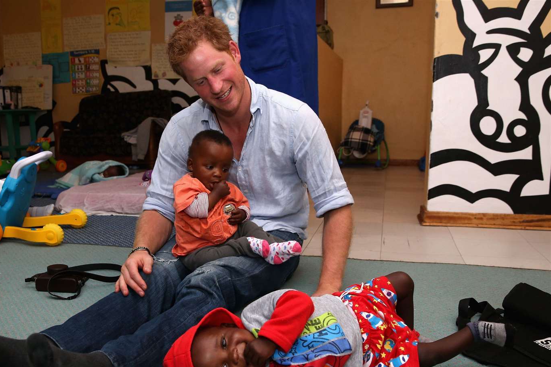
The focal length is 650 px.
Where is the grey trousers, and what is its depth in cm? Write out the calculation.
Position in the image: (229, 246)
Opposite edges: (183, 263), (271, 234)
Span in the image = sqrt((271 - 183)^2 + (263 - 234)^2) = 93 px
Actual span ≈ 24.0 cm
Depth = focal length * actual span / span in the image = 650 * 24.0 / 93 = 167.7 cm
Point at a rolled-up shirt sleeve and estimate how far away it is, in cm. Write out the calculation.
Position in the image: (318, 164)
Opposite edges: (300, 108), (333, 209)
Span in the image = sqrt((333 - 300)^2 + (209 - 108)^2) = 106 px
Actual span ≈ 28.1 cm
Depth = focal length * actual span / span in the image = 650 * 28.1 / 106 = 172.3 cm
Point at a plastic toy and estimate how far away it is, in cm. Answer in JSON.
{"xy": [19, 208], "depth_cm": 256.0}
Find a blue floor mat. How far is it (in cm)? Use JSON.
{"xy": [87, 234], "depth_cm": 266.9}
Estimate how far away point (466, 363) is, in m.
1.489
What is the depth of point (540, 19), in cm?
249.9
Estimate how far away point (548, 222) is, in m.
2.578
